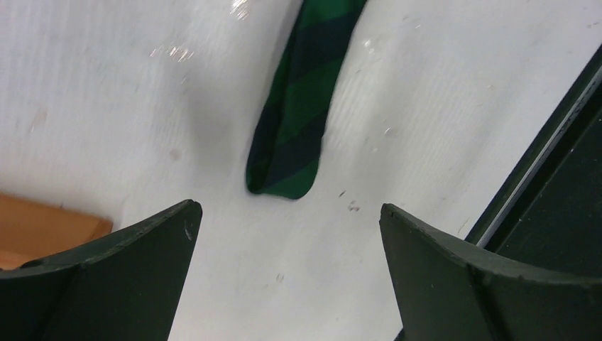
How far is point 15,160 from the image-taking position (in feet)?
0.60

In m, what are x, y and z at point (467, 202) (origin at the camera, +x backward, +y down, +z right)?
(-0.243, 0.022, 0.134)

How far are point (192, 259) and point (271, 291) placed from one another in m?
0.07

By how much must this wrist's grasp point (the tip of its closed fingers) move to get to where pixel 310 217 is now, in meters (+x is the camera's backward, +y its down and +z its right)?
(-0.080, 0.015, 0.013)

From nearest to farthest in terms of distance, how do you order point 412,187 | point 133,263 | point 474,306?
point 474,306
point 133,263
point 412,187

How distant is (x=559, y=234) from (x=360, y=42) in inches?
9.78

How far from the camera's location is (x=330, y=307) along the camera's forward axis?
27.0 centimetres

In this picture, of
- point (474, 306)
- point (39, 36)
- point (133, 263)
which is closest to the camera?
point (474, 306)

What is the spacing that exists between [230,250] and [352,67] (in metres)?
0.15

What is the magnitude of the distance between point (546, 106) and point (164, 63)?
25.9 cm

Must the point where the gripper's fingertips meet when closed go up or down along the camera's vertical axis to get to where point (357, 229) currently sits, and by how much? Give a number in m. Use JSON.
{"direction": "down", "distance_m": 0.026}

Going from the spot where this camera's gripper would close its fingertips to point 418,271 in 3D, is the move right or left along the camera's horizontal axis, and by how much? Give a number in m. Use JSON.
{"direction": "right", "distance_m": 0.044}

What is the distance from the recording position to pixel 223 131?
194 mm

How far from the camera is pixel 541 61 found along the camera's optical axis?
20.3 centimetres

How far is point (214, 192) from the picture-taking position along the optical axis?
21.0 cm

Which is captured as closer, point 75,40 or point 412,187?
point 75,40

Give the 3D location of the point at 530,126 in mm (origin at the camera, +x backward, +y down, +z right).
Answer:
(-223, -35, 170)

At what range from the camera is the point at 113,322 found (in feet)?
0.27

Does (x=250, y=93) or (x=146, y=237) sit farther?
(x=250, y=93)

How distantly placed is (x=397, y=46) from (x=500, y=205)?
0.16 m

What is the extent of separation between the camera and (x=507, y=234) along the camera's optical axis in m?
0.26

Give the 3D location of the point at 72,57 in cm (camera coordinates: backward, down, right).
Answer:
(-16.6, -6.4, -12.4)

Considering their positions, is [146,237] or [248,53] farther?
[248,53]

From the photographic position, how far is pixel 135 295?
9.3cm

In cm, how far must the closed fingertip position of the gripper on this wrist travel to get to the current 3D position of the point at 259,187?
6.5

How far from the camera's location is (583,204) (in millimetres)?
257

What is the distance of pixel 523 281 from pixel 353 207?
0.574 feet
